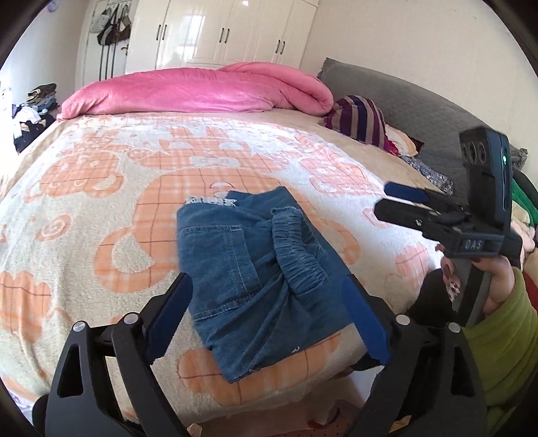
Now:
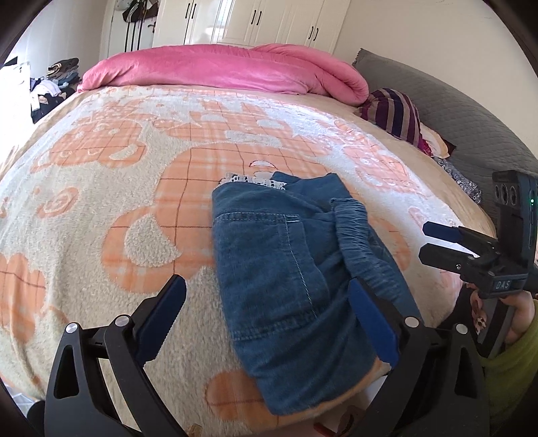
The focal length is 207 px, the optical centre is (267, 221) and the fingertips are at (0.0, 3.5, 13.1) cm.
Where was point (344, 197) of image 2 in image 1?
[285, 206]
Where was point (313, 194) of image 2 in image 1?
[261, 207]
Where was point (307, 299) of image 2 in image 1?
[242, 286]
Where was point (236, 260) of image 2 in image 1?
[192, 262]
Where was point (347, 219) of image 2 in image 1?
[281, 224]
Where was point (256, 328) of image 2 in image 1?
[208, 310]
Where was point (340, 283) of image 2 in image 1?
[273, 274]
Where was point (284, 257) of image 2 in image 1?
[227, 256]
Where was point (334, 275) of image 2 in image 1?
[270, 269]
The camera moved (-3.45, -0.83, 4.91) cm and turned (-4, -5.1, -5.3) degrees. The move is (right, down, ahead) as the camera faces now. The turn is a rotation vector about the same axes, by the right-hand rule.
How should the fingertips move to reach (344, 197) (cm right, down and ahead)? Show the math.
In image 1: (285, 206)
Lens distortion: too large to triangulate
Depth by eye ~ 25.7 cm
Right of the camera ~ 10.2 cm
Down from the camera ~ -3.2 cm
From the fingertips = (right, down, depth) - fingertips = (10.2, -3.2, 25.7) - (0.0, 3.5, 13.1) = (10.2, -6.7, 12.6) cm
Would the fingertips close on that exact spot? no
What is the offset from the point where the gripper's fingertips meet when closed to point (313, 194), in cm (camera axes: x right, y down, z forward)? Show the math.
In image 1: (261, 207)
Lens distortion: small
Corrected for the turn = (261, 207) rotated by (4, 5.1, 5.3) degrees = (281, 193)
Shift in x = 281 - 313 = -32 px
Pixels from centre = 281 - 267 = 14 px
Depth = (focal length * move right - pixels from centre * move ahead) / shift = (207 * (-3.45) - 14 * 4.91) / (-32) = (-714.15 - 68.74) / (-32) = -782.89 / (-32) = 24.5 cm
Right of the camera ~ 5.7 cm
Down from the camera ~ -3.3 cm
From the fingertips = (right, down, depth) - fingertips = (5.7, -3.3, 24.5) - (0.0, 3.5, 13.1) = (5.7, -6.8, 11.4) cm
Would the fingertips close on that exact spot? no
